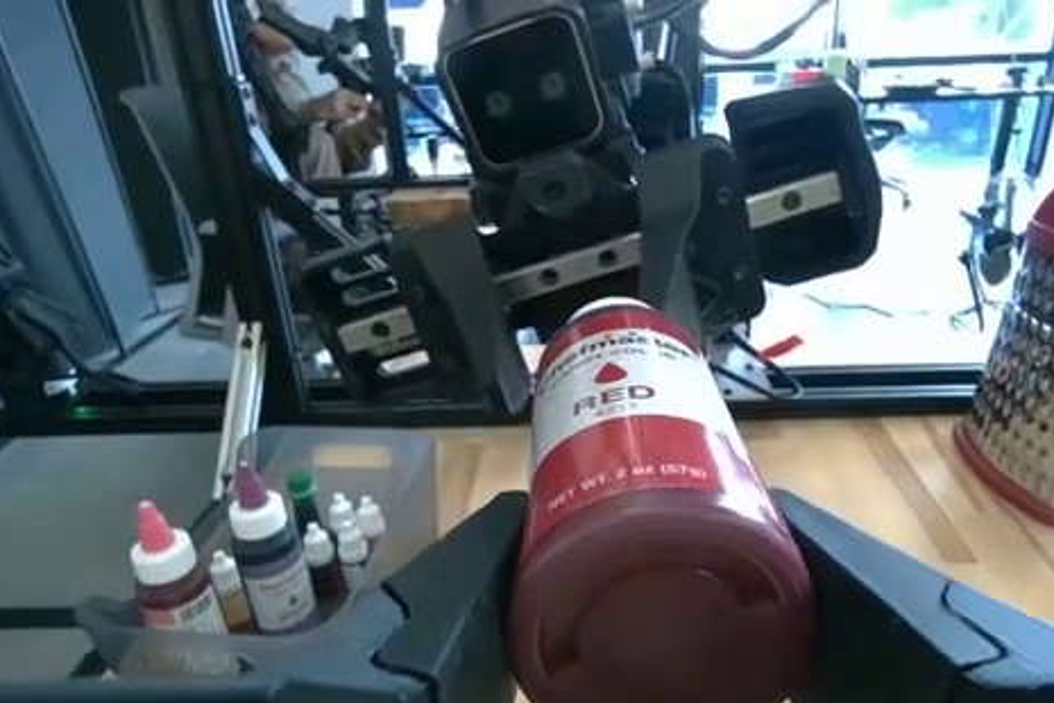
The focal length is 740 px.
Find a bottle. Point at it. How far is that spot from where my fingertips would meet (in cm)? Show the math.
Where the fingertips would meet: at (657, 527), depth ≈ 10.9 cm
Bottle: at (660, 633), depth ≈ 8.3 cm
Ahead = object depth - fingertip depth = 8.3 - 10.9 = -2.6 cm
Right of the fingertips ≈ -0.2 cm
Down from the fingertips ≈ 0.7 cm
Total distance = sqrt(ahead^2 + right^2 + down^2) = sqrt((-2.6)^2 + (-0.2)^2 + 0.7^2) = 2.7 cm
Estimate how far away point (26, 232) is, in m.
2.768
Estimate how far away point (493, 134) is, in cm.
24.3
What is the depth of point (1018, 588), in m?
0.460
